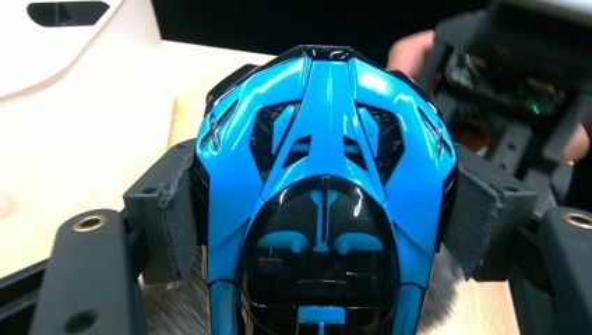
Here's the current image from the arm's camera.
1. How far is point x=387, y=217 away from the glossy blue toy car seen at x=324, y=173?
1.9 centimeters.
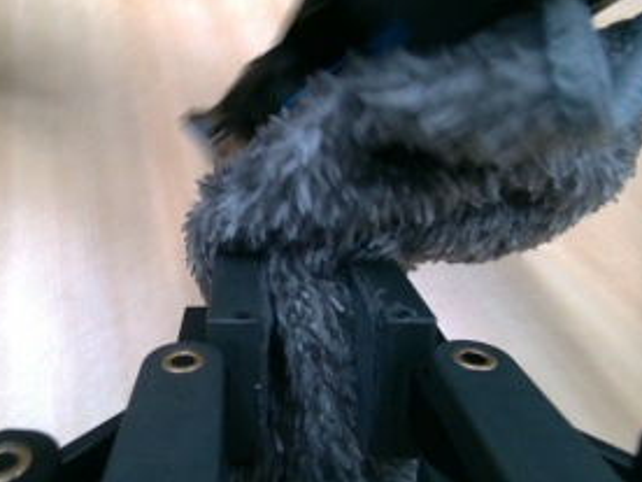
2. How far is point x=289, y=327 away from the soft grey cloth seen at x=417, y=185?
3.3 centimeters.
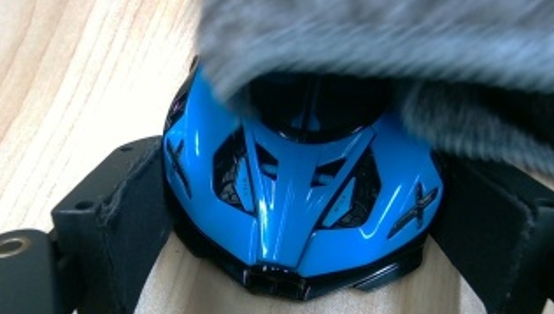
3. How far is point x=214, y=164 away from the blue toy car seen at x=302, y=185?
2.1 centimeters.
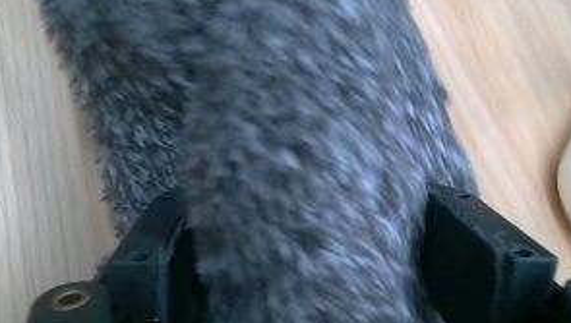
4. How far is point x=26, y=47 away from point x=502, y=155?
20.4 centimeters.
